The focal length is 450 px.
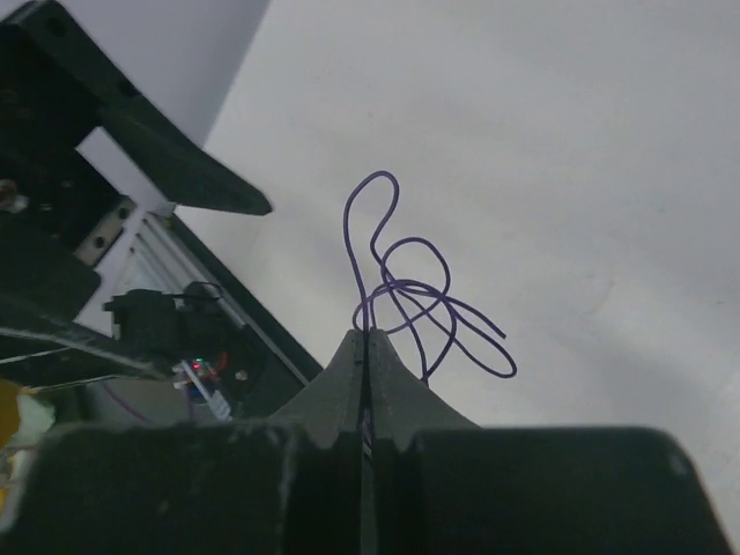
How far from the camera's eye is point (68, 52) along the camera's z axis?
18.8 centimetres

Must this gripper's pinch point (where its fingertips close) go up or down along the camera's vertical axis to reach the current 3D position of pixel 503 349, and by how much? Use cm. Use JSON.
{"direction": "down", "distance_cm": 4.0}

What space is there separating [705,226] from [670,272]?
0.040 metres

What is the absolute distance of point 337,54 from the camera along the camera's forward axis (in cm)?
56.5

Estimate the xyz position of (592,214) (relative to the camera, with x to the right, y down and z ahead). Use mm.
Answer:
(181, -57, 368)

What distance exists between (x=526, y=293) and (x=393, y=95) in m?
0.270

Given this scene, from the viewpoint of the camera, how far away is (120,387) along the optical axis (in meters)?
0.761

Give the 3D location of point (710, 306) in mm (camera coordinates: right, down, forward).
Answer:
(239, 16, 315)

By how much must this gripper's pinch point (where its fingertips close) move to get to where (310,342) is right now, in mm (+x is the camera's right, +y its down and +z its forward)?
(-70, 51, 377)

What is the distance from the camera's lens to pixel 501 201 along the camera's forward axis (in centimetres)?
41.5

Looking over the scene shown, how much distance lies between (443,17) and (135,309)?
0.464 m

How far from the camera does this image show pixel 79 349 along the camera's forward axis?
190 mm

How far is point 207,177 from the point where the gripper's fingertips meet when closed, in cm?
12.0

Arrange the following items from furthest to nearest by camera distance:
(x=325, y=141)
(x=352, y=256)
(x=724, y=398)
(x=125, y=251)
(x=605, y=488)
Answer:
(x=125, y=251), (x=325, y=141), (x=352, y=256), (x=724, y=398), (x=605, y=488)

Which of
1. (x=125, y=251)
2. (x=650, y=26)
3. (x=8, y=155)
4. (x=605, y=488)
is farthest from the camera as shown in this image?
(x=125, y=251)

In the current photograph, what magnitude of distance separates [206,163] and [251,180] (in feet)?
1.454

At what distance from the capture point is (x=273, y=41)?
2.116 ft

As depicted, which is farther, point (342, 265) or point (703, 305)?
point (342, 265)

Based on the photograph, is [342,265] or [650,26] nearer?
[650,26]

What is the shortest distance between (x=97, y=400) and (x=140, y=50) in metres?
0.589

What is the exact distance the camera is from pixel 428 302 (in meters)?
0.444

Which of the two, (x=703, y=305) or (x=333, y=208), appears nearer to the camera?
(x=703, y=305)

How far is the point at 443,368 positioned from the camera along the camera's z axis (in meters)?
0.426

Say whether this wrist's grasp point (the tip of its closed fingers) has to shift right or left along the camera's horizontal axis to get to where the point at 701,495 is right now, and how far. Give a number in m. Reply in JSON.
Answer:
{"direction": "right", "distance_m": 0.024}

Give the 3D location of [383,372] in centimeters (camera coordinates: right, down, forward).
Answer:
(0.3, 2.0, 10.3)

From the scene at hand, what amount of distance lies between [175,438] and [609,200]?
1.301 feet

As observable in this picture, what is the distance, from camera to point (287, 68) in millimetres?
619
